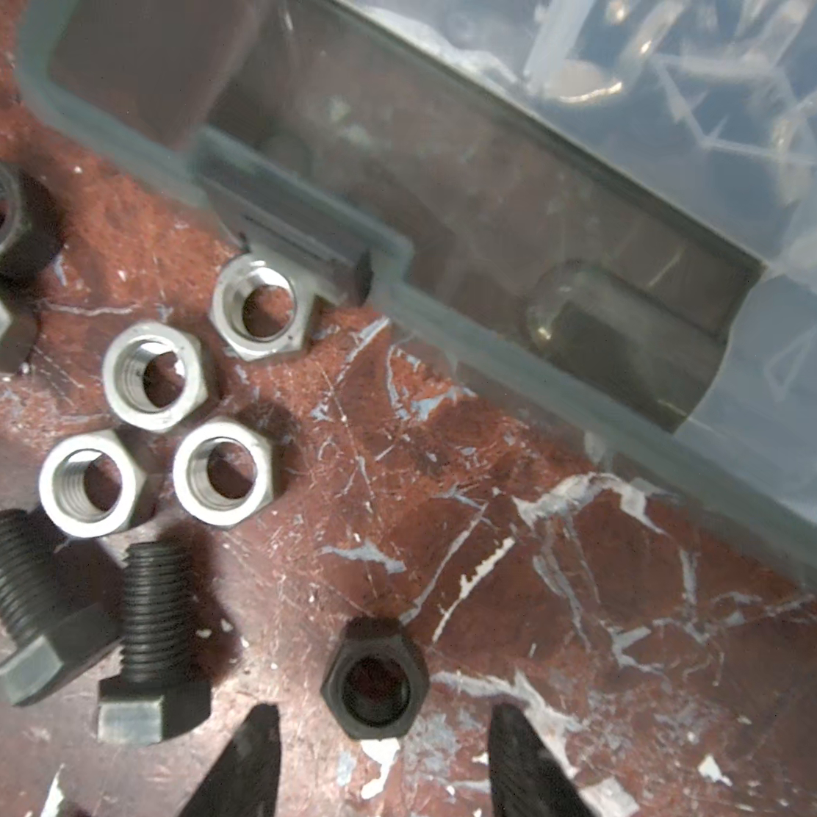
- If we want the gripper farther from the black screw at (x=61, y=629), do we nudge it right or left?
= right
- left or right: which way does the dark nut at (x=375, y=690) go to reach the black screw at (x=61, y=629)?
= left
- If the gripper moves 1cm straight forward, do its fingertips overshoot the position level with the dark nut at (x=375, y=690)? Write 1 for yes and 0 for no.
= 0
